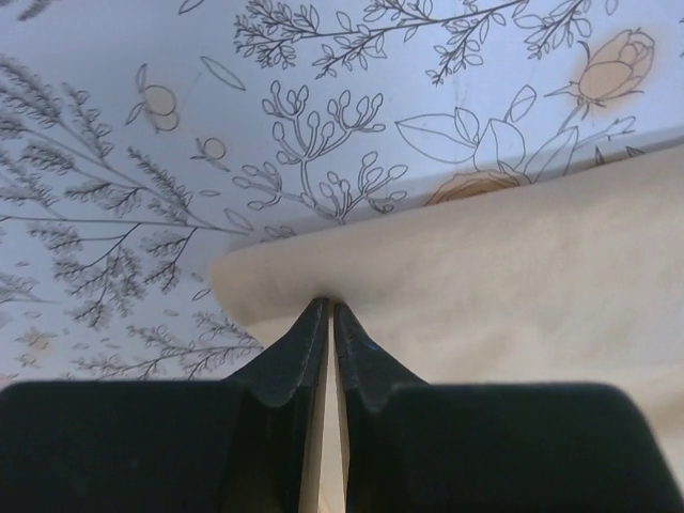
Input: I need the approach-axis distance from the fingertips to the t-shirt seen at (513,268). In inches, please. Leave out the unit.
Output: 0.2
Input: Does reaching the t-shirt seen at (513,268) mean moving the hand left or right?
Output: right
